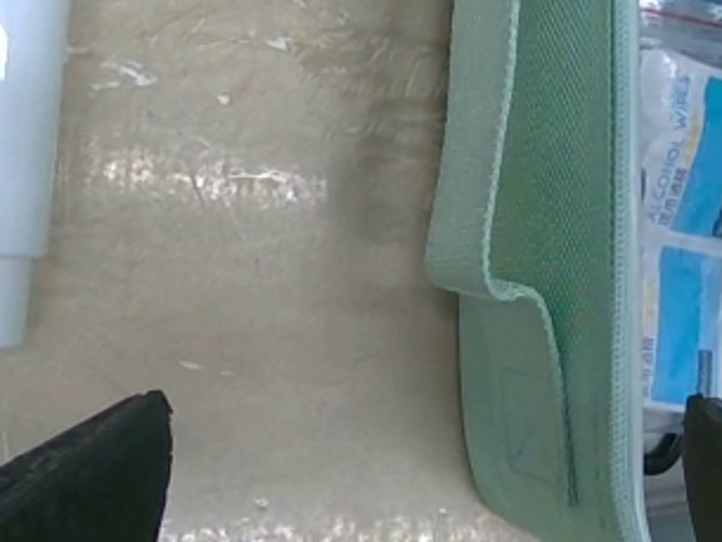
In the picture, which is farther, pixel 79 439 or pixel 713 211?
pixel 713 211

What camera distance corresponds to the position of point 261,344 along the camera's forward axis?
0.818 feet

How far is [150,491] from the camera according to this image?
5.62 inches

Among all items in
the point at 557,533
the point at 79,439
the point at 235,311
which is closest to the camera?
the point at 79,439

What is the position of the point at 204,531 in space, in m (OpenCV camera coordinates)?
(-0.040, 0.067, 0.245)

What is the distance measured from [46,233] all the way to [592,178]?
0.400 ft

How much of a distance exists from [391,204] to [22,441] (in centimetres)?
11.1

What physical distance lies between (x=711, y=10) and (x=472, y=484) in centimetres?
15.5

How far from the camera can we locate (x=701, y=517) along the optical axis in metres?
0.132

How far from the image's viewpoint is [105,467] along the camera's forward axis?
12.5cm

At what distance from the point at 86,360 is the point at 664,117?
6.39 inches

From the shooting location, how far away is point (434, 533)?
0.871ft

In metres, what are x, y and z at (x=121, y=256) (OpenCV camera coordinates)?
(-0.059, -0.004, 0.238)

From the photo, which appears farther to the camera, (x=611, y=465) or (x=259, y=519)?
(x=259, y=519)

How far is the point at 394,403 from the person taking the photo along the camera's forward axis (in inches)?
10.30

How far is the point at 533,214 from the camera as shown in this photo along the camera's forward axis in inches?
8.40

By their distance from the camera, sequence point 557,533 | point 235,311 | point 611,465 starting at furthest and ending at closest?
point 235,311 > point 557,533 > point 611,465

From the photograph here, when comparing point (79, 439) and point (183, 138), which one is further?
point (183, 138)

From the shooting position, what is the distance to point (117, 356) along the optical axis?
9.36 inches

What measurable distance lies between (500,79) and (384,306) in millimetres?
82

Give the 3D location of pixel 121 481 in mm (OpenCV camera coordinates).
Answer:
(-32, 29, 130)

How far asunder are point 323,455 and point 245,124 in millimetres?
91

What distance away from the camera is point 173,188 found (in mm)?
242
